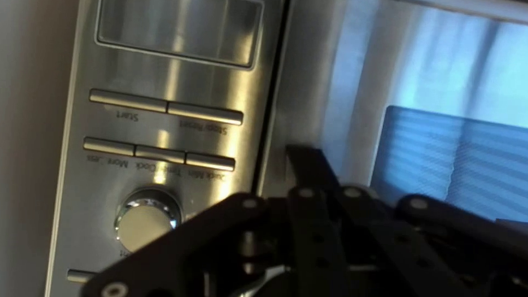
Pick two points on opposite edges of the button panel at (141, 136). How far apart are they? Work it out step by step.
Physical span ≈ 8.3 cm
Edges: (65, 127), (258, 150)
Span in the image = √((258 − 65)² + (150 − 127)²) = 194 px
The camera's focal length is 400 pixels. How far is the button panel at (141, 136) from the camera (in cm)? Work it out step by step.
Depth = focal length × physical span ÷ span in the image = 400 × 8.3 ÷ 194 = 17.1 cm
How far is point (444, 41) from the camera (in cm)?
17.1
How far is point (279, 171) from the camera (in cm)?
17.7
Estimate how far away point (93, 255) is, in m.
0.18
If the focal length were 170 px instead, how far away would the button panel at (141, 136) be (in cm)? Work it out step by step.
Depth = focal length × physical span ÷ span in the image = 170 × 8.3 ÷ 194 = 7.3 cm
